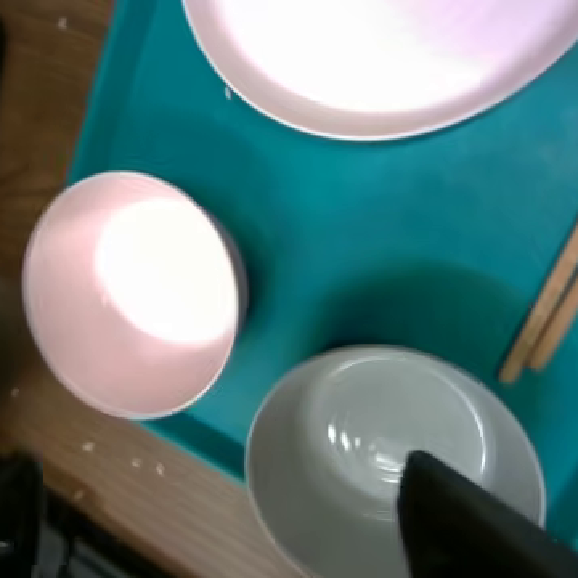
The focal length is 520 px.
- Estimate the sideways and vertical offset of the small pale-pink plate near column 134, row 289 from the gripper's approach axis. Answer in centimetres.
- 5.0 cm left / 5.5 cm down
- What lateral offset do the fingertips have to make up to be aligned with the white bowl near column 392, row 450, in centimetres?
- 8.5 cm right
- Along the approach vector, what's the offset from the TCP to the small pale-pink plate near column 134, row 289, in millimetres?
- about 201 mm
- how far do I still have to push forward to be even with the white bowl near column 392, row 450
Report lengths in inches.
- about 5.0 in
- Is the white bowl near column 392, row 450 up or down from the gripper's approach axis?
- down
